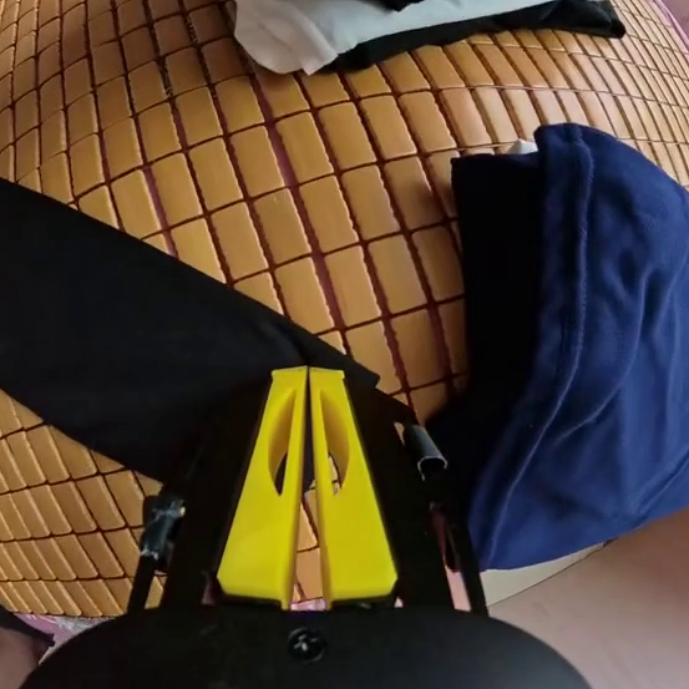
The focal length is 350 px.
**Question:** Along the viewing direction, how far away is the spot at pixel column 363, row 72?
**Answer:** Close to 161 millimetres.

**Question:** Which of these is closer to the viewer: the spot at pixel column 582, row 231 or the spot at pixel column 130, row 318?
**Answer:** The spot at pixel column 582, row 231 sits closer.

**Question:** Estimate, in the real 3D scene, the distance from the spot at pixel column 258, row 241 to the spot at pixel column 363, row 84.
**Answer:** They're about 106 millimetres apart.

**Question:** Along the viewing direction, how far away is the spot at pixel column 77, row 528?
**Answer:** The camera is 163 millimetres from the spot at pixel column 77, row 528.

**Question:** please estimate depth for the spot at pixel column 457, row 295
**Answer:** Maybe 173 millimetres.

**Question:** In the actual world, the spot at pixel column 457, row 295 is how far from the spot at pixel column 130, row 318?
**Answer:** About 165 millimetres apart.

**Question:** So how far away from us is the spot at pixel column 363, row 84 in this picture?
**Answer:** The camera is 161 millimetres from the spot at pixel column 363, row 84.

